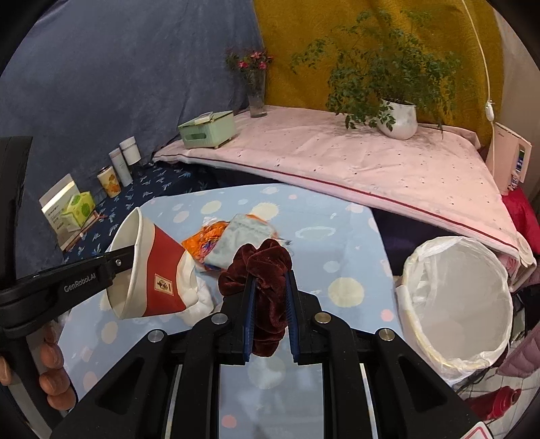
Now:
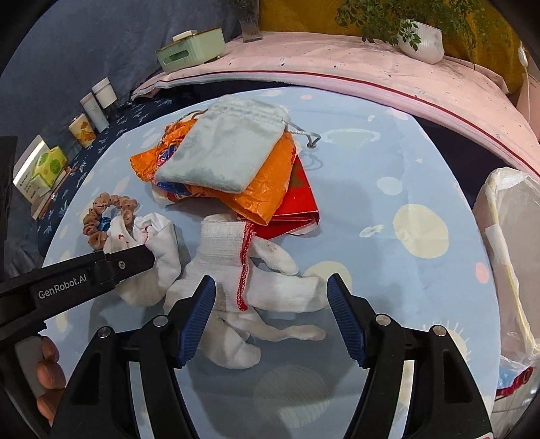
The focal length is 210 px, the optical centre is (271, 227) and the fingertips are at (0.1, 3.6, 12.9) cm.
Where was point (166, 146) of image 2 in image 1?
[206, 241]
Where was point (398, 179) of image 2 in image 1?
[338, 262]
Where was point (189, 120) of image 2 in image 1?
[218, 226]
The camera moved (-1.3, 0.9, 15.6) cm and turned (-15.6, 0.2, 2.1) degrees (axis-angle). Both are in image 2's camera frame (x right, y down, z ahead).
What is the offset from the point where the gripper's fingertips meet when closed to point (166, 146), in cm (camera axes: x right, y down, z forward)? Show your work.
Same point in image 1: (206, 241)
Lens distortion: too large to triangulate
Depth by eye ≈ 15.5 cm
Right of the camera ≈ -9.1 cm
Down from the camera ≈ -7.0 cm
Offset = (right, down, depth) - fingertips = (-9.1, -7.0, 15.5) - (0.1, 3.6, 12.9) = (-9.2, -10.6, 2.6) cm
Between the fingers? no
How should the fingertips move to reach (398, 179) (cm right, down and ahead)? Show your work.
Same point in image 1: (338, 262)
Lens distortion: too large to triangulate
Depth by eye ≈ 16.6 cm
Right of the camera ≈ 11.8 cm
Down from the camera ≈ -4.4 cm
Offset = (right, down, depth) - fingertips = (11.8, -4.4, 16.6) - (0.1, 3.6, 12.9) = (11.7, -8.0, 3.7) cm
Between the fingers? no
